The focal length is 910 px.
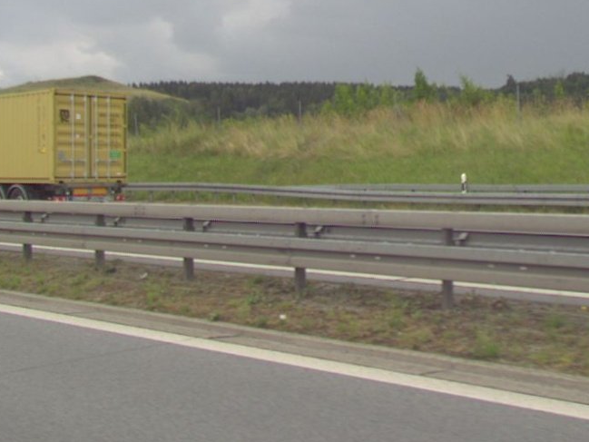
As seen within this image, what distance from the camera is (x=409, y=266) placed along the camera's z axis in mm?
8594

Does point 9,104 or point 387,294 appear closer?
point 387,294

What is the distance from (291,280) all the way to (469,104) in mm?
28184

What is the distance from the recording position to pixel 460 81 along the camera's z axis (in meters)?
38.5

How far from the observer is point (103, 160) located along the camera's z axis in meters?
24.3

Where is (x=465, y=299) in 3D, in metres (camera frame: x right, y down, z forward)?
(1.69, 0.75, 8.90)

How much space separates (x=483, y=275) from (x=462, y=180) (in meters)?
21.1

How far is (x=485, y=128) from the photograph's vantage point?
3067 cm

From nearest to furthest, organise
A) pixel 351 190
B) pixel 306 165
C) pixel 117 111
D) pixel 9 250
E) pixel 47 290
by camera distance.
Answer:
pixel 47 290
pixel 9 250
pixel 117 111
pixel 351 190
pixel 306 165

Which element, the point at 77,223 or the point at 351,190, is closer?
the point at 77,223

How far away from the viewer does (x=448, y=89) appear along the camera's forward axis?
3815 cm

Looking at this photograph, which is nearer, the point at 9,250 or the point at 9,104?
the point at 9,250

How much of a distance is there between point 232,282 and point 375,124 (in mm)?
24140

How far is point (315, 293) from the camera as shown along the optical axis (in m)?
9.93

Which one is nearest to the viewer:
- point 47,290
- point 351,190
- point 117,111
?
point 47,290

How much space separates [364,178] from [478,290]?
22.7m

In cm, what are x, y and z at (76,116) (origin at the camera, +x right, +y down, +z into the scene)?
(-579, -273, 2445)

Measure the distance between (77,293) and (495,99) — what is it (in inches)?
1116

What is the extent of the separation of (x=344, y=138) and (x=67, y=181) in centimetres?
1294

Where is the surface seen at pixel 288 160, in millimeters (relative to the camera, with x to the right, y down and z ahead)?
(-227, -2330, 35563)

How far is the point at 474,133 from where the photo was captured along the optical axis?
101ft

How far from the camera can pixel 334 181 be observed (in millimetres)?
32807

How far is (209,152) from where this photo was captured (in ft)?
127
